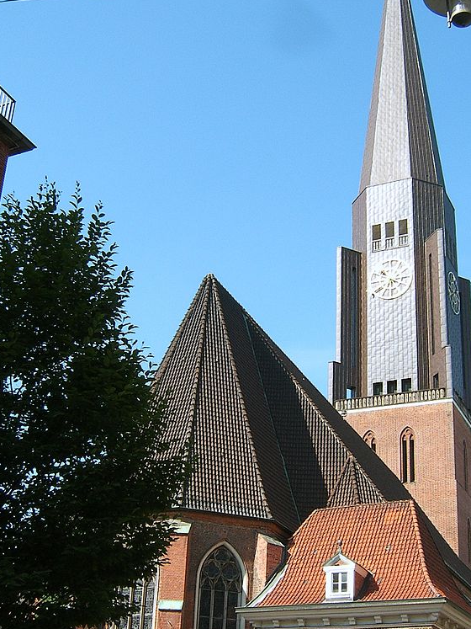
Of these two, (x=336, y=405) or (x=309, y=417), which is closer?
(x=309, y=417)

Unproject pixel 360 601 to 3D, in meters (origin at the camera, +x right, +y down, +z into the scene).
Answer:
(3.20, 7.35, 23.23)

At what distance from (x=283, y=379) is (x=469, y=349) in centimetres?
2305

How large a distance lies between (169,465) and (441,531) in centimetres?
3784

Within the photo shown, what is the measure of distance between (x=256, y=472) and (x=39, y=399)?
52.9 ft

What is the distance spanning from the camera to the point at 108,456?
12.1 m

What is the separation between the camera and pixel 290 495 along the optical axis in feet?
96.7

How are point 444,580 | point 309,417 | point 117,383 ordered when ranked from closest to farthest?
point 117,383, point 444,580, point 309,417

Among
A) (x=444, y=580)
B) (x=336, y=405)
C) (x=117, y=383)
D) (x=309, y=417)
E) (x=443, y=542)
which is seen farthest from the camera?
(x=336, y=405)

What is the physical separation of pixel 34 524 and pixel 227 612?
48.2ft

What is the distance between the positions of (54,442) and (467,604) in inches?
737

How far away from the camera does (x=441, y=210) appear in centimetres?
5442

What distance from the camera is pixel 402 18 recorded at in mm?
60700

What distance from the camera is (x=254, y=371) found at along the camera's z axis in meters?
33.4

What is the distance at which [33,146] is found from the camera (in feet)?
67.9

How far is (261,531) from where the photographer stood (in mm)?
26403

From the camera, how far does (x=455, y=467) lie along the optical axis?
160ft

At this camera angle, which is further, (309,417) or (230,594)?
(309,417)

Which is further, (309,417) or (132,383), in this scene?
(309,417)

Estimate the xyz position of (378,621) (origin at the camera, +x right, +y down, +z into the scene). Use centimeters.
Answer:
(363, 781, 2303)

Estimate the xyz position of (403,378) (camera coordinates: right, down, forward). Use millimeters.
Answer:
(9359, 3564, 51066)

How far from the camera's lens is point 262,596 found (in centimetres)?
2511

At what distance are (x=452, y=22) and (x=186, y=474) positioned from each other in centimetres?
695
